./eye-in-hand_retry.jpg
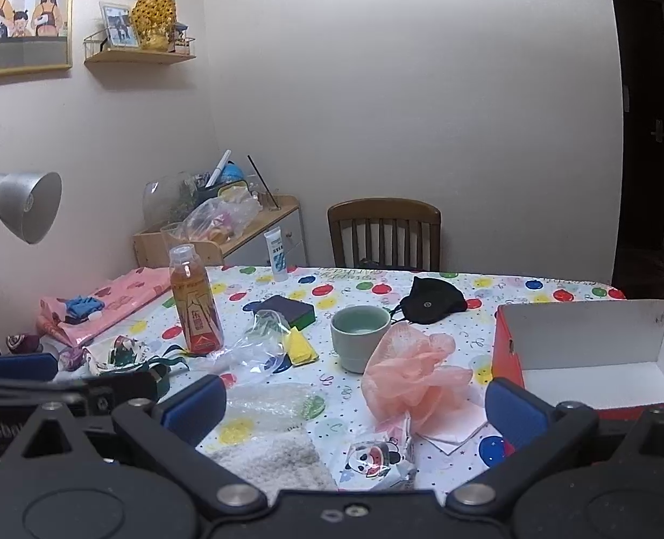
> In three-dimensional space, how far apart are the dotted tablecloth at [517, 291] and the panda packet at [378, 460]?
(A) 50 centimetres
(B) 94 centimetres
A
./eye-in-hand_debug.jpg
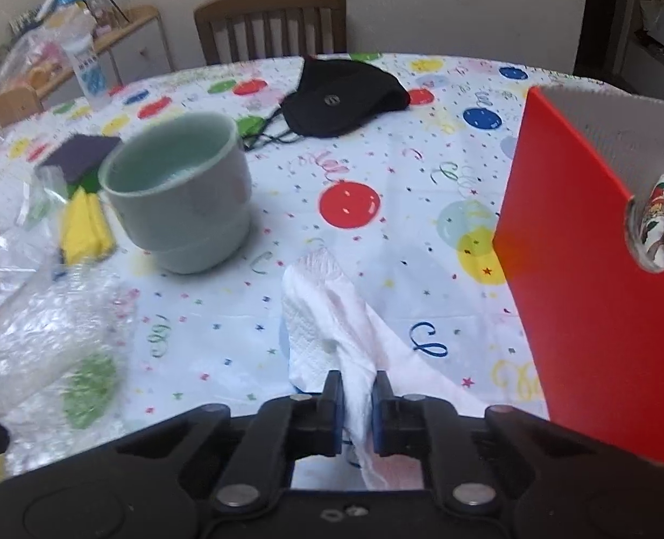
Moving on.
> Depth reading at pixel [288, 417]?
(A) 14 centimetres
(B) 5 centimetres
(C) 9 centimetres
C
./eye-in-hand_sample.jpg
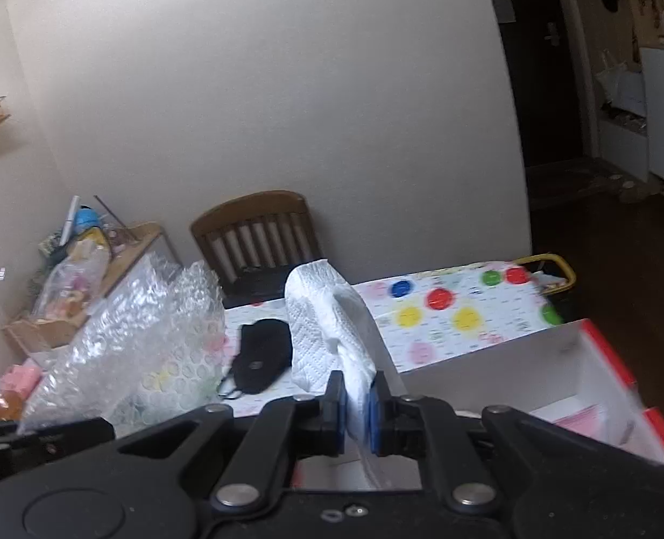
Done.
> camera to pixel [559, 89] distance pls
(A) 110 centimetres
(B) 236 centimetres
B
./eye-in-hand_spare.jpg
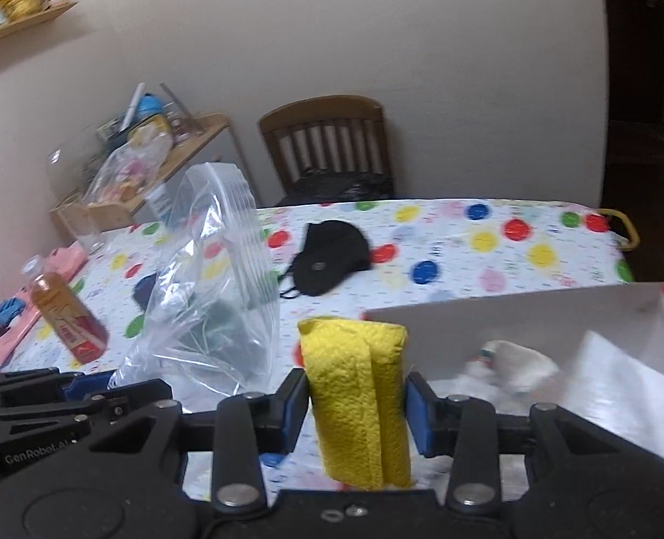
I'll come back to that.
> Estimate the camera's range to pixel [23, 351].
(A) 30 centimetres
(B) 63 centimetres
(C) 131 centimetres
B
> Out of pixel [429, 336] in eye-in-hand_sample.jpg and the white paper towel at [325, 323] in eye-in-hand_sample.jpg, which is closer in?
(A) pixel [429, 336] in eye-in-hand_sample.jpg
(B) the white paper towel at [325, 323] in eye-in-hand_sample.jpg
B
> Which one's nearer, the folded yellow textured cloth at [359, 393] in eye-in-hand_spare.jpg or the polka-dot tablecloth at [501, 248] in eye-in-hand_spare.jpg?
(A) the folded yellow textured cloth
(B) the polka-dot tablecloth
A
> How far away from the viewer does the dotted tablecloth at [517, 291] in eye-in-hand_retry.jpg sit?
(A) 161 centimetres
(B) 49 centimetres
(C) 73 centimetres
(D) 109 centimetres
C
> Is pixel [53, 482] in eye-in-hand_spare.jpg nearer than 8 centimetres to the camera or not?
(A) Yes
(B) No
A
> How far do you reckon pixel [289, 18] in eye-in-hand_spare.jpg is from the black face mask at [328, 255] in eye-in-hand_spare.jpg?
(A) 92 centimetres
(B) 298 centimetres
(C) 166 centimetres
A
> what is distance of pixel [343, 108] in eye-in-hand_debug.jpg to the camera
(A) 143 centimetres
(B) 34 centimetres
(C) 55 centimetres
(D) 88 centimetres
B
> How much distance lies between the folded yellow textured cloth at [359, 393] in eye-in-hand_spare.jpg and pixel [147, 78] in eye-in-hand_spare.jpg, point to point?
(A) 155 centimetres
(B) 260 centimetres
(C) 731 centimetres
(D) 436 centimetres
A
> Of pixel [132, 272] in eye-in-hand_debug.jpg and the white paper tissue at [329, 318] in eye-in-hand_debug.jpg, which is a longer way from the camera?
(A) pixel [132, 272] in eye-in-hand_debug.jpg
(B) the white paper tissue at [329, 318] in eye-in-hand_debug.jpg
A
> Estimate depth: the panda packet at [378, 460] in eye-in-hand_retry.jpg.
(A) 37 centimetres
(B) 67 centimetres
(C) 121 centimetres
A
